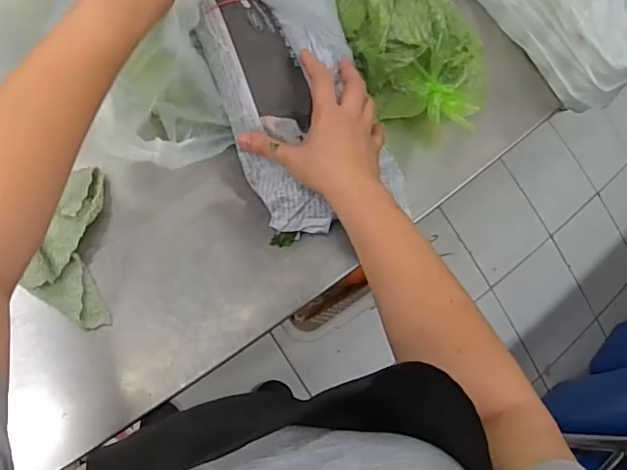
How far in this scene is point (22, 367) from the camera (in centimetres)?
42.1

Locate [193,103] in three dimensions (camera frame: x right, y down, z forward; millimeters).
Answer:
(-104, -119, 474)

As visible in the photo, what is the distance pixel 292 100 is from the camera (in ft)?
1.584

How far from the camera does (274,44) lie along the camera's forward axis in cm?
48.0

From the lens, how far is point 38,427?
0.400 meters

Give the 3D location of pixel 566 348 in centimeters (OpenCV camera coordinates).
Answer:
(77.5, 31.3, 149.5)

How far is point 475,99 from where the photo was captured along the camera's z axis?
21.84 inches

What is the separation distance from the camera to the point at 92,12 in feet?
0.946

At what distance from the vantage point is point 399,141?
58.3 centimetres

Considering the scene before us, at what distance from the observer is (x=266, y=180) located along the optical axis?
0.496 meters

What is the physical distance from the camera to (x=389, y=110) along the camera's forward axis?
1.766 ft
